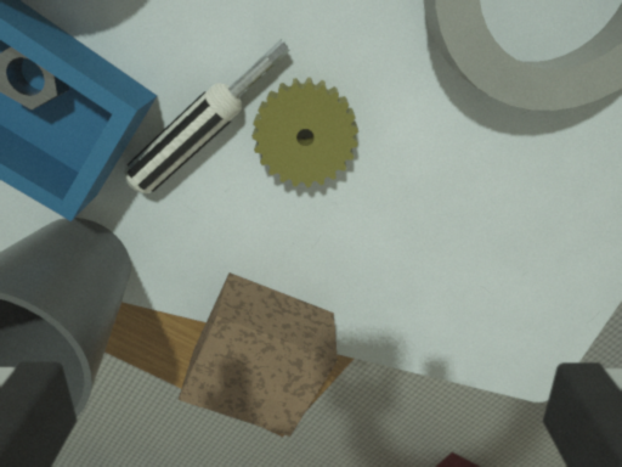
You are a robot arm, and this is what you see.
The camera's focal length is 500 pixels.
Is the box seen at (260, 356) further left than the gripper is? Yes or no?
yes
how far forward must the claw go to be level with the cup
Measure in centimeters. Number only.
10.5
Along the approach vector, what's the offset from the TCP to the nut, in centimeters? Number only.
16.6
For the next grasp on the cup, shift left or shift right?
left
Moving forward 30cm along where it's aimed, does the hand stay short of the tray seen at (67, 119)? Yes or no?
no
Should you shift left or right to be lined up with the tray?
left
